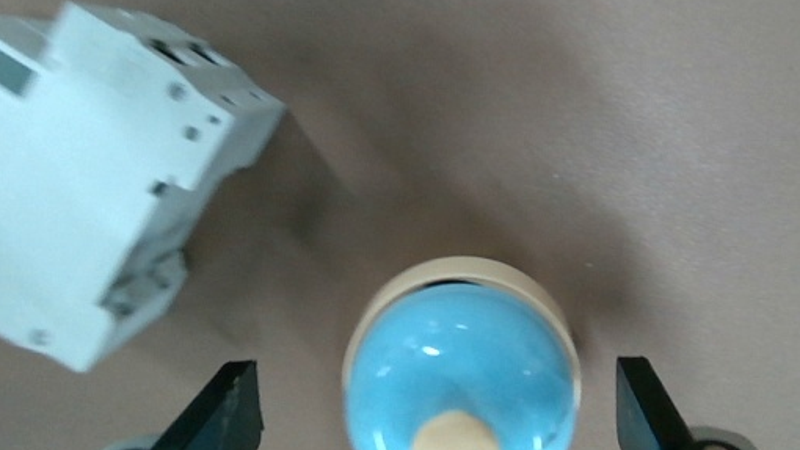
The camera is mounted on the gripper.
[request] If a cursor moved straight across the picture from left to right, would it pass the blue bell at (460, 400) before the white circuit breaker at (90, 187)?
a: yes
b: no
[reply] b
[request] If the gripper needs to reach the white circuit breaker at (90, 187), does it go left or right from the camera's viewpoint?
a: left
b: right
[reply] a
